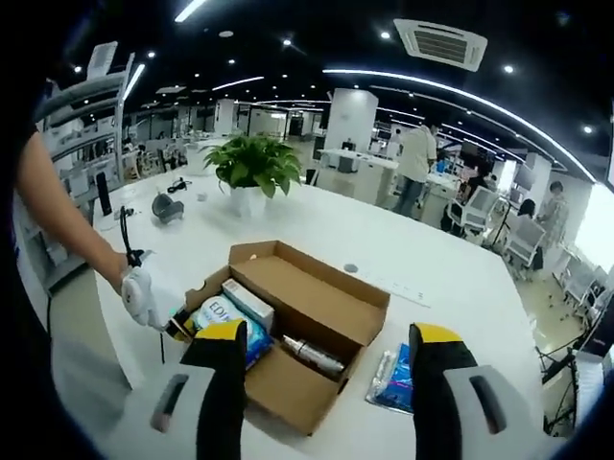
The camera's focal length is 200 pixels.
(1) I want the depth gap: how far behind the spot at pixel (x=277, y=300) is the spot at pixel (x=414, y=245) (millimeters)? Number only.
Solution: 416
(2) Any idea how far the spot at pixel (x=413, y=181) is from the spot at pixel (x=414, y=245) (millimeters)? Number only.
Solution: 2094
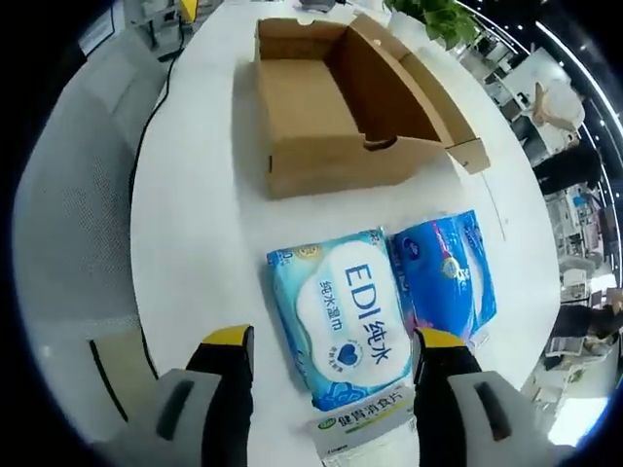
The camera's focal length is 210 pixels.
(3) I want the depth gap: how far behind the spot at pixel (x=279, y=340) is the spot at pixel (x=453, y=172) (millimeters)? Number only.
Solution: 114
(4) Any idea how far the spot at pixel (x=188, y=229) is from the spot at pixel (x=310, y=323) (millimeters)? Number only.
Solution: 146
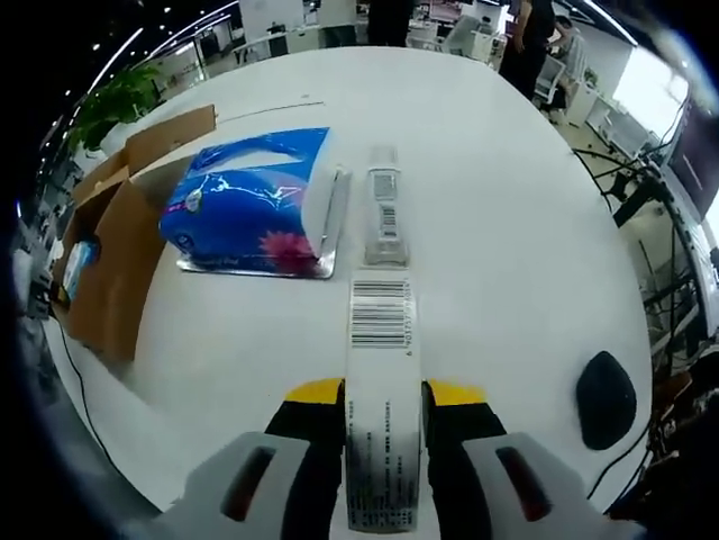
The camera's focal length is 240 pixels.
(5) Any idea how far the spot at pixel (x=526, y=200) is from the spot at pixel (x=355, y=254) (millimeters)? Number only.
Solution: 189
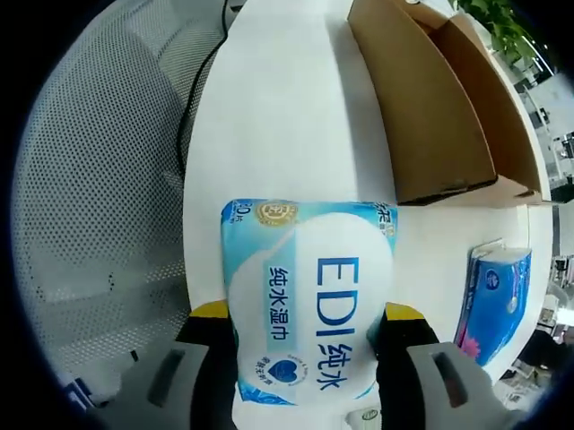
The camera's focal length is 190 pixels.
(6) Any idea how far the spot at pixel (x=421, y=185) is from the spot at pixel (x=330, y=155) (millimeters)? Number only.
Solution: 70
